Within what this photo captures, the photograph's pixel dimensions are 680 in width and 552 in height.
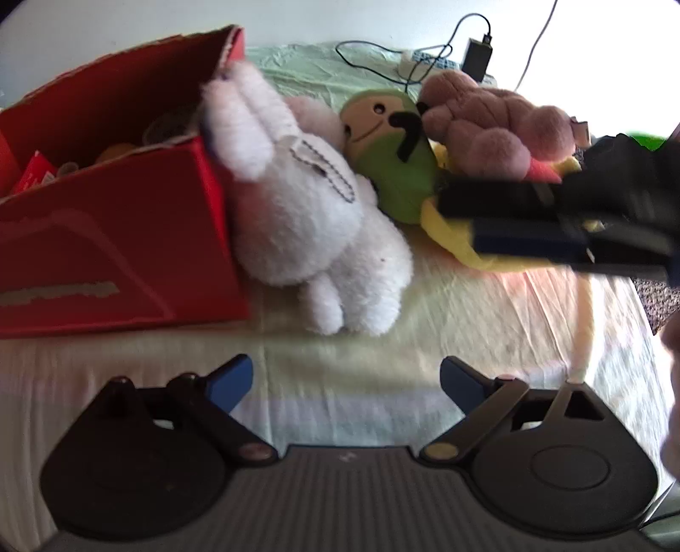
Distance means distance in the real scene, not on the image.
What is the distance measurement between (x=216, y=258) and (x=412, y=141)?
154 millimetres

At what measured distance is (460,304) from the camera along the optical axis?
20.5cm

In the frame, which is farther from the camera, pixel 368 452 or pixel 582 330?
pixel 582 330

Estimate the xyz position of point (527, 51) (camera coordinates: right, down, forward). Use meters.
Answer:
(0.404, -0.530, 0.494)

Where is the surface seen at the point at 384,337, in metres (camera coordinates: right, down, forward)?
(0.020, 0.033, 0.186)

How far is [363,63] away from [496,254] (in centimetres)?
46.5

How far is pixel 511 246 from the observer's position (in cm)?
13.2

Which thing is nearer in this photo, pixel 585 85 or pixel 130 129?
pixel 130 129

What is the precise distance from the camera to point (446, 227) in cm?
19.7

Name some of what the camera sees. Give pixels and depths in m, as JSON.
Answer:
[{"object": "bed sheet", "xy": [468, 314], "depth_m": 0.201}, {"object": "green plush", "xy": [395, 170], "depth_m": 0.209}, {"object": "red cardboard box", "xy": [128, 229], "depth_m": 0.093}]

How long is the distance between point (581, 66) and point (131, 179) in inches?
37.15

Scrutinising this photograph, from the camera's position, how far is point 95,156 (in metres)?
0.20

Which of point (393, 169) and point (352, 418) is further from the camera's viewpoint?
point (393, 169)

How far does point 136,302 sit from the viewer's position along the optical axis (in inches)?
5.23

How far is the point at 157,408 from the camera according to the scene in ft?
0.26

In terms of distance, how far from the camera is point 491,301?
210 millimetres

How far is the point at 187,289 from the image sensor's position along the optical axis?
0.442 ft

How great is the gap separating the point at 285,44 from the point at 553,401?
0.66 metres
